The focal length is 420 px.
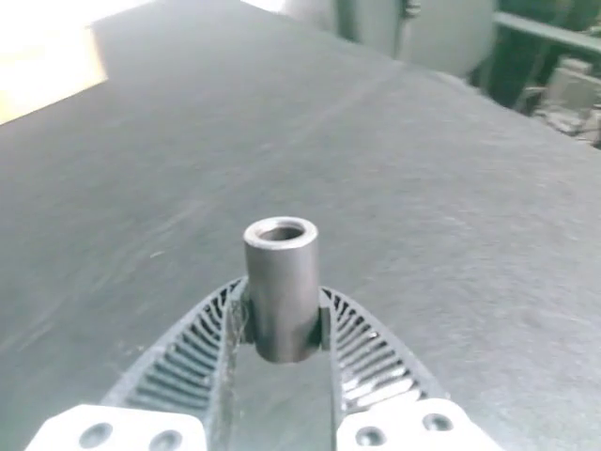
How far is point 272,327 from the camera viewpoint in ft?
0.39

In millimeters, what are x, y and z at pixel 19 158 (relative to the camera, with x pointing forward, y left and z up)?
(323, 223, 51)

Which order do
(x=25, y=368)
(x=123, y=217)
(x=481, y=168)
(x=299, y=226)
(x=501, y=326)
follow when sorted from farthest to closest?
(x=481, y=168) > (x=123, y=217) > (x=501, y=326) > (x=25, y=368) > (x=299, y=226)

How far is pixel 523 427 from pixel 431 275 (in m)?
0.10

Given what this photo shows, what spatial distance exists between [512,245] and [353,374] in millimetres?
241

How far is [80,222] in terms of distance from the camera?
0.29 m

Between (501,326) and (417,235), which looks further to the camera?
(417,235)

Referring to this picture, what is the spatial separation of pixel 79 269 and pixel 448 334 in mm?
226

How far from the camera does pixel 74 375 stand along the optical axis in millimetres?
218

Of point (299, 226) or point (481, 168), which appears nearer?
point (299, 226)

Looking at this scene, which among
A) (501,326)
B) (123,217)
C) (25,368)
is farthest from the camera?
(123,217)

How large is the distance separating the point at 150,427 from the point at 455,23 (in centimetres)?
88.9

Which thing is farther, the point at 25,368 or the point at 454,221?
the point at 454,221

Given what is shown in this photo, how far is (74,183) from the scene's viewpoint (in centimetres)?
30.9

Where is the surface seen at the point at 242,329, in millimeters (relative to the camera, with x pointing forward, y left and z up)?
(118, 19, -29)

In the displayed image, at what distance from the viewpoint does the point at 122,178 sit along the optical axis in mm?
316

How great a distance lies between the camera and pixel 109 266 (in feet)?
0.86

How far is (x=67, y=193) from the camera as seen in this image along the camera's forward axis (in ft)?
0.99

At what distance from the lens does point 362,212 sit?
306 millimetres

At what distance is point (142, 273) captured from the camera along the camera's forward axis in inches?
10.29

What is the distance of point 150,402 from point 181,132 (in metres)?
0.30

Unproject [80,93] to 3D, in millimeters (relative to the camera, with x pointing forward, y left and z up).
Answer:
(384, 209, 120)

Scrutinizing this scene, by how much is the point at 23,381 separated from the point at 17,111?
0.24 m
